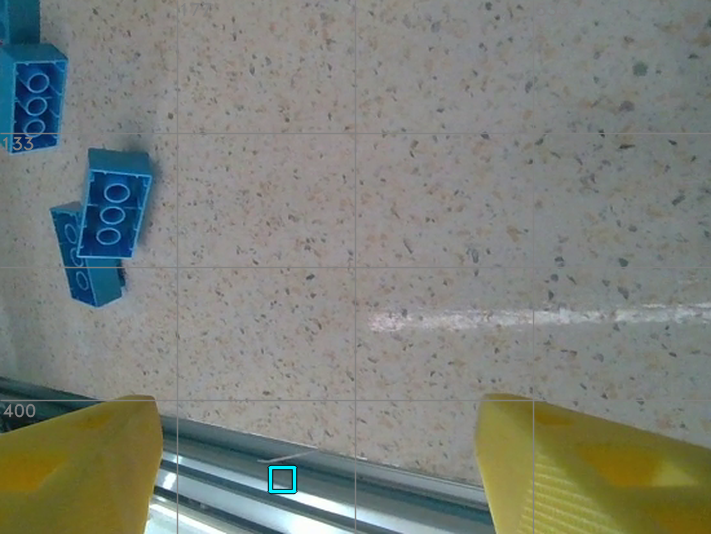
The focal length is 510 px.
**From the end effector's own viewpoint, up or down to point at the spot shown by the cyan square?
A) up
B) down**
B

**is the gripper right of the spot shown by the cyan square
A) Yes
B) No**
A

